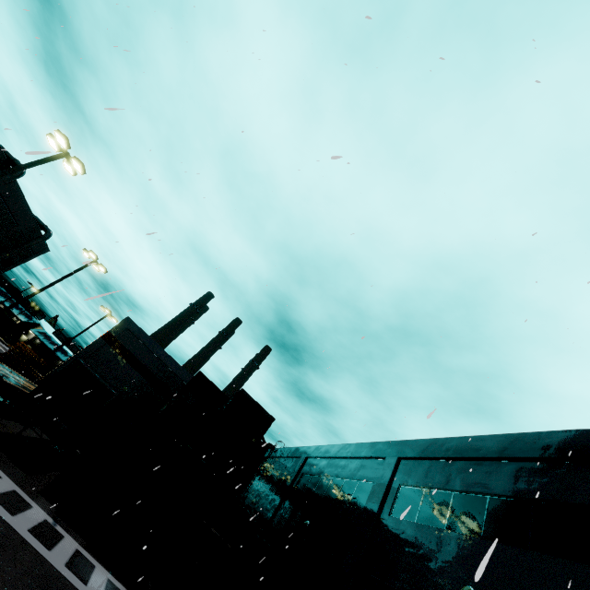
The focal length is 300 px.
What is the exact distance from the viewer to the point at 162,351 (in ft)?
110

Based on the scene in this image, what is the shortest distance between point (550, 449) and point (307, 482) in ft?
54.1

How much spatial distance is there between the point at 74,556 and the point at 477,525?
514 inches

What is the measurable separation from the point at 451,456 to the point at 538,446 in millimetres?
3518

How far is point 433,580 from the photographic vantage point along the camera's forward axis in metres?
9.78

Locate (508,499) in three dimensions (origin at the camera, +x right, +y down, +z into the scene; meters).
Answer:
(7.17, 6.86, 9.91)

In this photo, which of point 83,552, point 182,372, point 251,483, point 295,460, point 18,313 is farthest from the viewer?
point 18,313

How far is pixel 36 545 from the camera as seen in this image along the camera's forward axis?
7930 millimetres

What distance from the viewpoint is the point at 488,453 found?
11.4 metres

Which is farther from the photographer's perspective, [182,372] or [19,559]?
[182,372]

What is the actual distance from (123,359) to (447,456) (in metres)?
31.5

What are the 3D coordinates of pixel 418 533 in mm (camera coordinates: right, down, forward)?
(4791, 9277, 11484)

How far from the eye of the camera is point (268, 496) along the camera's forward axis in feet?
81.2

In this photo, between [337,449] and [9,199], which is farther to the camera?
[9,199]

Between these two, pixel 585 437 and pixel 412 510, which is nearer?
pixel 585 437

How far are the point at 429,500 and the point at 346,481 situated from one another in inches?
263

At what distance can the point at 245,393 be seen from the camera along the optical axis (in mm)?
16344

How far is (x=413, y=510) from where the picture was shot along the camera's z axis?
41.3 feet

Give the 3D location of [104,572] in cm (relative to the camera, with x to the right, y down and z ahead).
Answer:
(-635, 924, 984)

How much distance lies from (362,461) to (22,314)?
99.3 metres

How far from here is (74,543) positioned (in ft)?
32.2

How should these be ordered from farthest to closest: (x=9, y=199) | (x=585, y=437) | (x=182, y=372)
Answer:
(x=9, y=199) → (x=182, y=372) → (x=585, y=437)

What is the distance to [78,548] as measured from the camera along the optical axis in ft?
32.2
